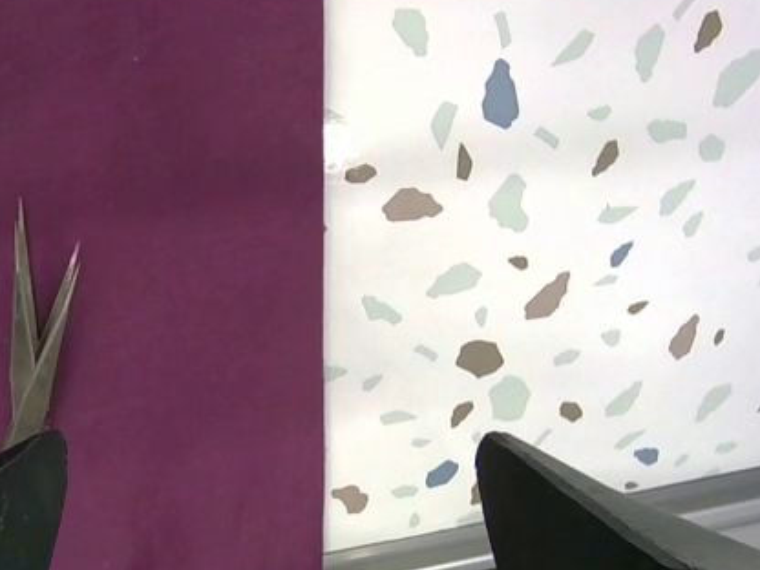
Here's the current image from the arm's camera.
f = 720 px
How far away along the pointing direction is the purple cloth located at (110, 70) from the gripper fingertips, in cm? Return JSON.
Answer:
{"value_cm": 10.7}
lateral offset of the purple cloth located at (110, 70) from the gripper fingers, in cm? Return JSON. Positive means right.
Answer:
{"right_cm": -4.5}
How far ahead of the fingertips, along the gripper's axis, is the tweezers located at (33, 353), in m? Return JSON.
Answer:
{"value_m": 0.067}
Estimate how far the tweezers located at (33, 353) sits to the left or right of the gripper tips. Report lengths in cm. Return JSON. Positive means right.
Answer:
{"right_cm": -7.6}
